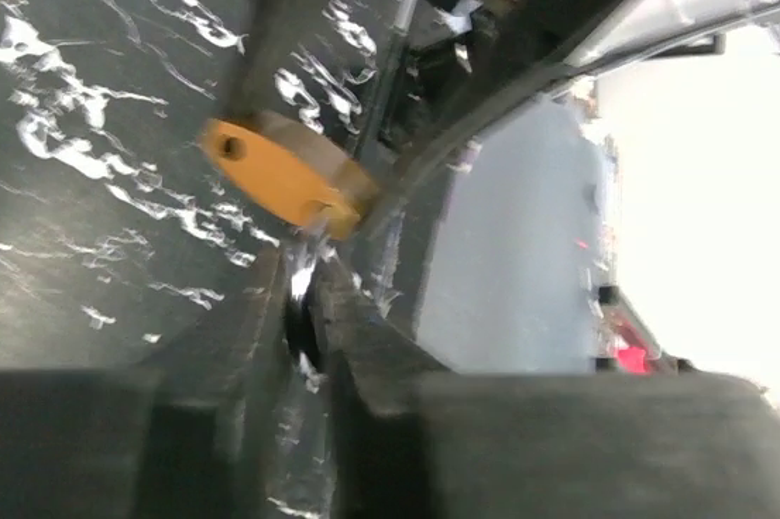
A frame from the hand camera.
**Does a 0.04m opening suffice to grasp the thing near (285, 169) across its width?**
Yes

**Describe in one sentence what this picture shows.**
A blurry, tilted close-up shows dark gripper fingers near a small orange item over a black surface with white marble-like veins, with a bright white area off to the right.

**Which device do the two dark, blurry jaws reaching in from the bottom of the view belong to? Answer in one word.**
Gripper

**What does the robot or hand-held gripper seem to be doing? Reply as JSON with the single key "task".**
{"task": "reaching for or handling a small object on a surface"}

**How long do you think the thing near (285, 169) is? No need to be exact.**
0.05m

